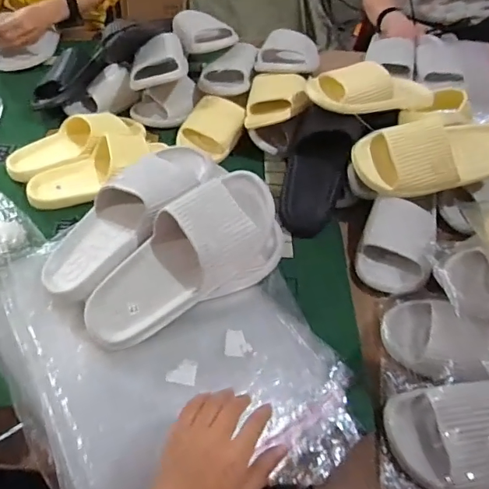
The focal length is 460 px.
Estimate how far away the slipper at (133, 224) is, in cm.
63.8
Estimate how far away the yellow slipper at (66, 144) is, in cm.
82.3
